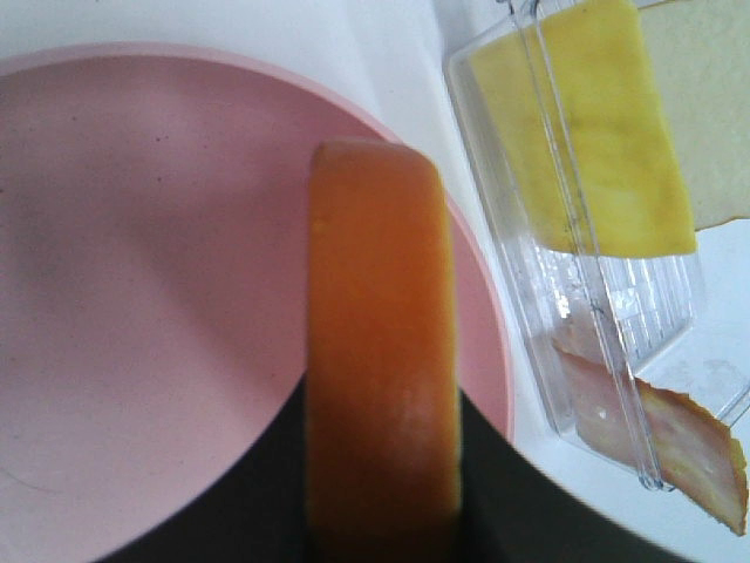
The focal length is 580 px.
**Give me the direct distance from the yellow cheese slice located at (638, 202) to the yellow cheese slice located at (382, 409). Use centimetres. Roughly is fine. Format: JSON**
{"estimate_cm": 14}

